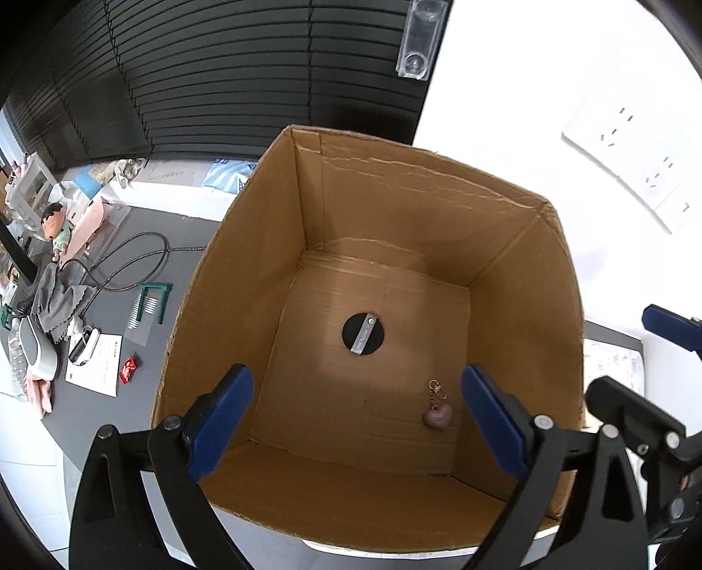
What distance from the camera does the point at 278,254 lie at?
11.37 inches

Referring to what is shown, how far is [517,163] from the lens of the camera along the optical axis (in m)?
0.21

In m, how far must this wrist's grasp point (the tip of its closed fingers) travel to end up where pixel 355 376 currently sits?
0.21

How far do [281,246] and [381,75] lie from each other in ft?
0.69

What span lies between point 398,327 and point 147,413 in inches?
15.86

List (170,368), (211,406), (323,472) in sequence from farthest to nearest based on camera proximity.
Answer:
(323,472), (170,368), (211,406)

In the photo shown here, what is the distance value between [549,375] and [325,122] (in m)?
0.34

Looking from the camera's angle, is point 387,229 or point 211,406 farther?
point 387,229

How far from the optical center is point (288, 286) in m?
0.36

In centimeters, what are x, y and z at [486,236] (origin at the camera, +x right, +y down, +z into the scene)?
(15.3, -6.3, 29.4)

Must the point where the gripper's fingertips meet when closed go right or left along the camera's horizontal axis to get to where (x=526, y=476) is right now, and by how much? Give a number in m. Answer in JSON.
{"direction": "right", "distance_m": 0.043}

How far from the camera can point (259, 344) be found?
0.29m

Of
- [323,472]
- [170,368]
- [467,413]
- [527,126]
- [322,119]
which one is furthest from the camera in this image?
[467,413]

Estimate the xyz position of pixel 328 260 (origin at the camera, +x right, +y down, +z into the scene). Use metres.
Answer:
(-0.043, -0.043, 0.392)

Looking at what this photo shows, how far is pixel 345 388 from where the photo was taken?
1.058ft

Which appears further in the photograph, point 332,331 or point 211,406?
point 332,331

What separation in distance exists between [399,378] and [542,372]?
18.6 centimetres

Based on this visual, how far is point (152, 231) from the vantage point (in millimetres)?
404

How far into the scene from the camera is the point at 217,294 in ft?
0.58

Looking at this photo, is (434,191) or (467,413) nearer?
(434,191)

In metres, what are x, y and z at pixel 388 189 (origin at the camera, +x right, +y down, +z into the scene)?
(0.032, -0.107, 0.273)

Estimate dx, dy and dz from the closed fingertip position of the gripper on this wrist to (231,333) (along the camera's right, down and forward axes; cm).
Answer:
(-10.6, 0.1, 7.6)

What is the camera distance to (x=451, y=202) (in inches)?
10.43

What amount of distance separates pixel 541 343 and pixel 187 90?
1.624 ft

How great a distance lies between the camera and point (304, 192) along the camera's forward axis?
29.4 centimetres

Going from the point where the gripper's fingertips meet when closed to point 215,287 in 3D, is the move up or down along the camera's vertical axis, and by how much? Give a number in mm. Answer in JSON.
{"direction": "up", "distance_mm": 37}

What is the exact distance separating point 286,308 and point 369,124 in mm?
255
